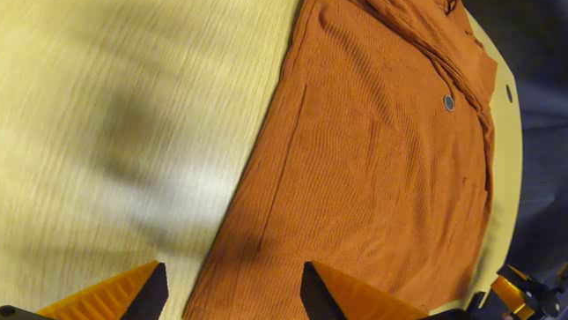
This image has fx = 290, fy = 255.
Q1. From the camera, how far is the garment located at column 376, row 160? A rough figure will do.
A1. 233 millimetres

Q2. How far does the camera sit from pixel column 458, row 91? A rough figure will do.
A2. 331 millimetres

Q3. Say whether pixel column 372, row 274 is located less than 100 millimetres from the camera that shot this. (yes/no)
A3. no

